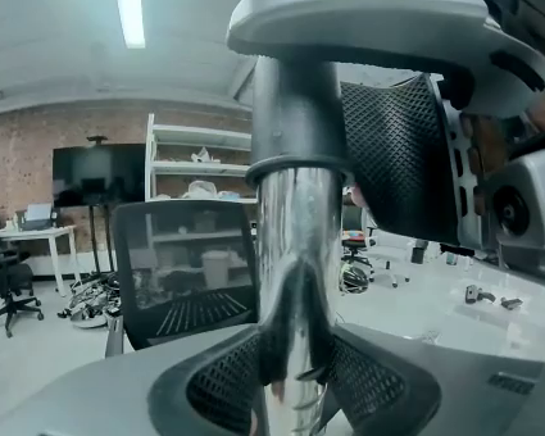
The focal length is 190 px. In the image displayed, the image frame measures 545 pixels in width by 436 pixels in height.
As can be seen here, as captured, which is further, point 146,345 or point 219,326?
point 219,326

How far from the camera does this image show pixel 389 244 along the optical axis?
2510 mm

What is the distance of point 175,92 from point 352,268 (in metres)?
3.773

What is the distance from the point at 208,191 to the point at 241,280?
84.13 inches

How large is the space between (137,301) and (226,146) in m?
3.087

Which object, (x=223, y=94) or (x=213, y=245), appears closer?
(x=213, y=245)

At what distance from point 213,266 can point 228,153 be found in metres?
2.912

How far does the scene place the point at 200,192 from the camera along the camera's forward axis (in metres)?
2.551

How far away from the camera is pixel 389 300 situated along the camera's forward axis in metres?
1.849

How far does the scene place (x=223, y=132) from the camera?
2.539 metres

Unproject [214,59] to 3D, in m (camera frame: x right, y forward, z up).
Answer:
(-0.874, 2.402, 2.299)

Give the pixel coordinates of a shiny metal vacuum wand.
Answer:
(298, 289)

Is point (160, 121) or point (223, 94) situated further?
point (223, 94)

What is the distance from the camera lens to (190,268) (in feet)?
2.159

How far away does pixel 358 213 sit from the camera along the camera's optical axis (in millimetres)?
3331

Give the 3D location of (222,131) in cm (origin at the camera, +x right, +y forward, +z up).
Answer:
(-68.4, 252.9, 117.1)

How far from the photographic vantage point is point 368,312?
5.408ft

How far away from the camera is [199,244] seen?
70.3cm
